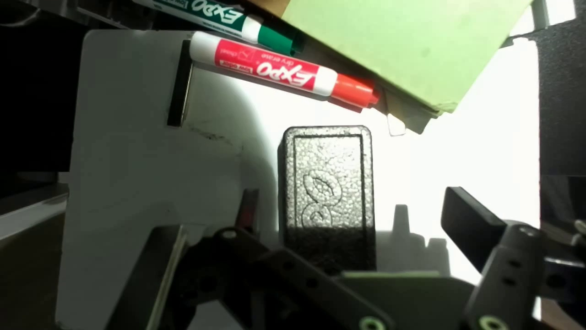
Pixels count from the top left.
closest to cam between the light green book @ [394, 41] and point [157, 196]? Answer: light green book @ [394, 41]
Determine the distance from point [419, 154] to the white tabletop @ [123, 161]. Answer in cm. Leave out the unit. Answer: 19.7
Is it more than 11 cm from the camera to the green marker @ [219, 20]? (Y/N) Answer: Y.
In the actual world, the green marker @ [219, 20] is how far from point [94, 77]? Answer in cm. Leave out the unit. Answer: 10.1
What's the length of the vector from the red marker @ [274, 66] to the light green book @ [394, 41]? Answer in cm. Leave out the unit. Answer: 7.0
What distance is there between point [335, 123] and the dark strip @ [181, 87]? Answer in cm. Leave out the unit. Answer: 10.5
